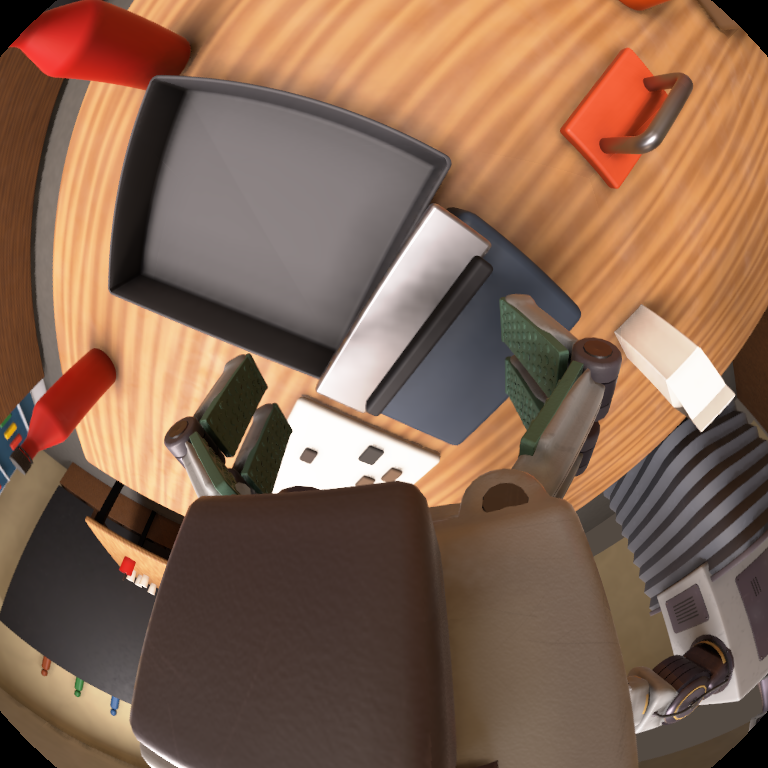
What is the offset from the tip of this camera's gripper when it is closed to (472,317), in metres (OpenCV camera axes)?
(0.058, -0.038, 0.052)

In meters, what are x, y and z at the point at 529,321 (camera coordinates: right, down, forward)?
(0.049, -0.021, 0.094)

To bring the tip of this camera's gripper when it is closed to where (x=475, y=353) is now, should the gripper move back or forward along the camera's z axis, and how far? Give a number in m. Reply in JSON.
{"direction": "forward", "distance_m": 0.068}

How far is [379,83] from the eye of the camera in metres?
0.140

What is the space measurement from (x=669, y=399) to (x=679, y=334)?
0.062 m

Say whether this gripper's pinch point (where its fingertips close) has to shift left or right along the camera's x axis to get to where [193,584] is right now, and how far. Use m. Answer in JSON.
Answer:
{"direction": "left", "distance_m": 0.019}

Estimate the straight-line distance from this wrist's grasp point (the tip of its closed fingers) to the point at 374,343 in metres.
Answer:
0.048

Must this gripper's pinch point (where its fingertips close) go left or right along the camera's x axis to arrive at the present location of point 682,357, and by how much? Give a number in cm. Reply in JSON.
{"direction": "right", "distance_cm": 26.0}

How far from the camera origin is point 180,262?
21.1cm

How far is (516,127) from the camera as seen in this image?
15.5cm

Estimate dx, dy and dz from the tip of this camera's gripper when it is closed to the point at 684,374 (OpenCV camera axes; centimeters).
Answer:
(25.7, -0.3, 3.3)

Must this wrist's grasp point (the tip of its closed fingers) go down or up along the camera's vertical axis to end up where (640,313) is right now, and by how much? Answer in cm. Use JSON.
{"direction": "up", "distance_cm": 6.7}

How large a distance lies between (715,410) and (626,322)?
13.4 centimetres

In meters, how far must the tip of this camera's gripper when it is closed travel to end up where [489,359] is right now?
0.104

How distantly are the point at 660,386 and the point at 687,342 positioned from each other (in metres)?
0.052

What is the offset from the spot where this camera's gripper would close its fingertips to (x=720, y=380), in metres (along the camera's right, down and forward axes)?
(0.286, 0.003, 0.007)

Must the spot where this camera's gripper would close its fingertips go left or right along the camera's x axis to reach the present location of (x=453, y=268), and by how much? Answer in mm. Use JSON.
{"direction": "right", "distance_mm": 38}

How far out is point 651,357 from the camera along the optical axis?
20.3 cm

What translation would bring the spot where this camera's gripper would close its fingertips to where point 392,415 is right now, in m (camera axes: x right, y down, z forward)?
(0.007, 0.030, 0.102)

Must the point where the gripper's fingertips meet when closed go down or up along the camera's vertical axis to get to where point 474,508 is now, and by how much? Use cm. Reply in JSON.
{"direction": "down", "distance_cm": 2.7}
